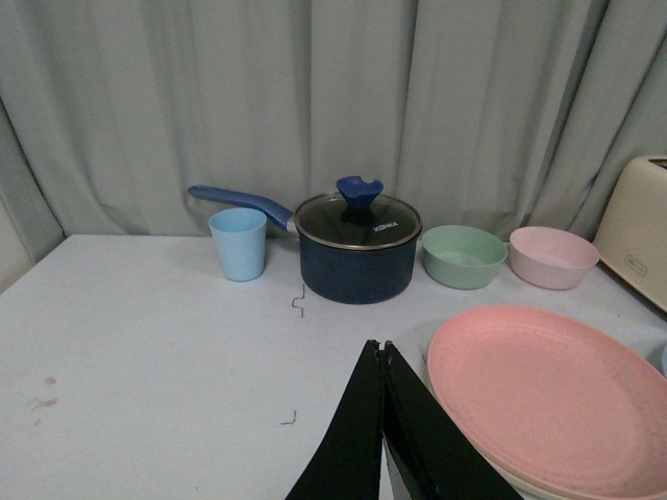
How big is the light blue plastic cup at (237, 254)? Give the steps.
Physical size ≈ 10.0 cm
Opposite edges: (237, 208), (237, 280)
Size in pixels = 280 - 208 = 72 px
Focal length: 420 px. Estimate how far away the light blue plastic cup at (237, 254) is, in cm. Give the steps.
Depth = focal length × physical size / size in pixels = 420 × 10.0 / 72 = 58.3 cm
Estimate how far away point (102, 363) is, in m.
0.446
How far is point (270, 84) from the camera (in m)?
0.532
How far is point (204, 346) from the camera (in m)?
0.470
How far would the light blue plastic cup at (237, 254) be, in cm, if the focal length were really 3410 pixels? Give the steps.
Depth = focal length × physical size / size in pixels = 3410 × 10.0 / 72 = 473.6 cm
